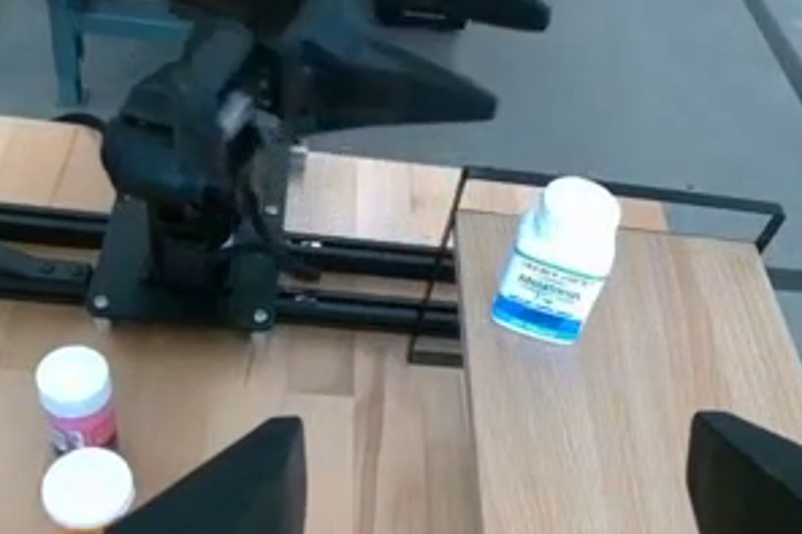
Operator: How far should the jaws open to grab the white bottle at pixel (x=564, y=248)?
Robot: 47 millimetres
Operator: Sanity check: how long is the white bottle at pixel (x=564, y=248) really?
Robot: 88 millimetres
